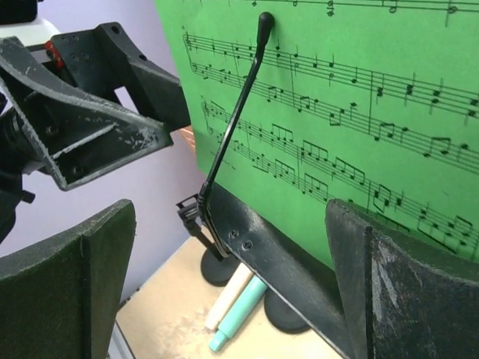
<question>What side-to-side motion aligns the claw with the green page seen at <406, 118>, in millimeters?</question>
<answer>Right by 55 mm</answer>
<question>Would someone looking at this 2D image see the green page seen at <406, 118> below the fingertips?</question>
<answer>No</answer>
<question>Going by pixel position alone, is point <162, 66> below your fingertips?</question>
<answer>No</answer>
